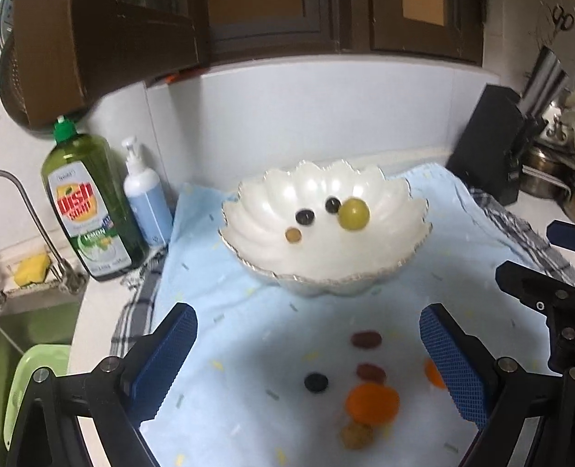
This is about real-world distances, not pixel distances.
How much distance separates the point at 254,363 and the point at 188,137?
1.147ft

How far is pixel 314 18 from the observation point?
47.1cm

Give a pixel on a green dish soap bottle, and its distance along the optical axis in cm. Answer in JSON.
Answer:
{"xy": [90, 207], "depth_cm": 32.2}

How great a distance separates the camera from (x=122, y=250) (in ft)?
1.25

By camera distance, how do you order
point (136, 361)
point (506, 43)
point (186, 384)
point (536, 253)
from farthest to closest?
point (506, 43) > point (536, 253) > point (186, 384) > point (136, 361)

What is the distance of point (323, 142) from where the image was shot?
19.44 inches

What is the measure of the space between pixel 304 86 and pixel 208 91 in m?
0.15

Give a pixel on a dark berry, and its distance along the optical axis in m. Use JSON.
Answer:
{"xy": [316, 382], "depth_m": 0.244}

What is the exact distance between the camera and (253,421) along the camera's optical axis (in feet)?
0.73

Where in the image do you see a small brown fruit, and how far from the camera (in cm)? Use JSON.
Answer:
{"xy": [293, 235], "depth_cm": 41.1}

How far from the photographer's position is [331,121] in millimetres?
472

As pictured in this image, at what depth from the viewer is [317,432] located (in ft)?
0.69

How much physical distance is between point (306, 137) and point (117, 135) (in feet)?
1.07

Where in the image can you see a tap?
(37, 223)

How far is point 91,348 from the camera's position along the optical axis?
0.29m

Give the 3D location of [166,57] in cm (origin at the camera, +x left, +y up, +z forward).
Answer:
(13.1, 18.2, 23.5)

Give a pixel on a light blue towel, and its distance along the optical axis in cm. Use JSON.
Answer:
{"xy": [228, 290], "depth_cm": 35.9}

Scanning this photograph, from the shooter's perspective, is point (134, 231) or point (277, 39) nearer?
point (134, 231)

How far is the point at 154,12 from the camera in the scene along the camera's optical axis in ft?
0.63

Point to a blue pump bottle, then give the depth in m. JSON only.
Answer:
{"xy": [147, 198], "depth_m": 0.385}

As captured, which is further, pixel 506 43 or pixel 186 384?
pixel 506 43

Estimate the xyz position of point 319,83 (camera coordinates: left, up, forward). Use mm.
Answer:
(-51, 251, 424)

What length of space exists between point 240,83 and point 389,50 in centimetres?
32.7
